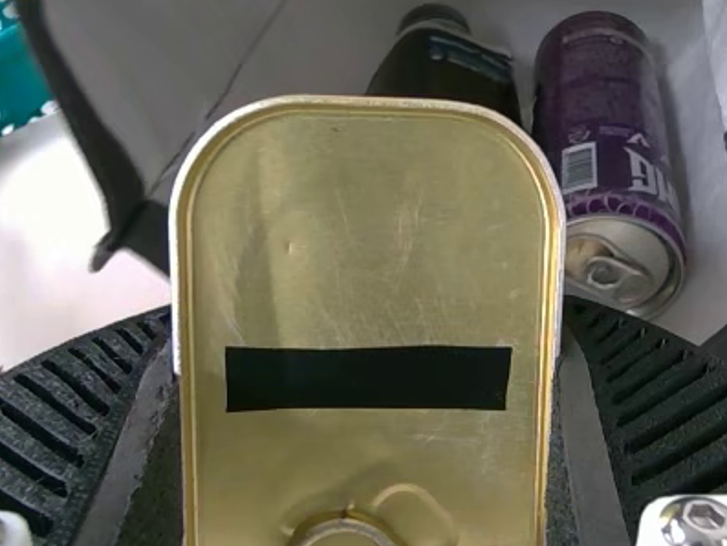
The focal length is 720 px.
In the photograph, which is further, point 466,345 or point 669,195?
point 669,195

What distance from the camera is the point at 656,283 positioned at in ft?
0.766

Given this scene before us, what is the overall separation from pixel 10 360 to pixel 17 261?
7.9 centimetres

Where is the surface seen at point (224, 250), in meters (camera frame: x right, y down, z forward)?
(-0.019, -0.003, 0.102)

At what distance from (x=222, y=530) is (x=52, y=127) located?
0.501 metres

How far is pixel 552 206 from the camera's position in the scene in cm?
10.0

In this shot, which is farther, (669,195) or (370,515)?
(669,195)

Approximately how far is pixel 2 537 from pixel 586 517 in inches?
2.14

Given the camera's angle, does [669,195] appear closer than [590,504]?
No

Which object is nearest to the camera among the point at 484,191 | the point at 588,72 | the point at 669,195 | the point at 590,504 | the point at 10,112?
the point at 590,504

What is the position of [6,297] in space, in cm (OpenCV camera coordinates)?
(-20.8, 1.4, 43.7)

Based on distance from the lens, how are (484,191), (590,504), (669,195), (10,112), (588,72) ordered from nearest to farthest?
(590,504)
(484,191)
(669,195)
(588,72)
(10,112)

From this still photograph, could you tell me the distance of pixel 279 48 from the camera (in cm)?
38.0

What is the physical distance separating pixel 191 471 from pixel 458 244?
0.161 ft

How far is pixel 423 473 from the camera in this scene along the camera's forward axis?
0.104 meters

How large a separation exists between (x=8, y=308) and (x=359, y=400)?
1.259 ft

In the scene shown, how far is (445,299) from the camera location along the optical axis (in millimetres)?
102

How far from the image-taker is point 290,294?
103mm

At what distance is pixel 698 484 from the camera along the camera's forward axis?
0.074 metres

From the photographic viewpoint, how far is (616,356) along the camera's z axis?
0.320 ft

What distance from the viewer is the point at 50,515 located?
7.5 cm

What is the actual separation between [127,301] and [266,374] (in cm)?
31.5

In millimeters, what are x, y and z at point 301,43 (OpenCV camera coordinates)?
(-33, -125, 395)
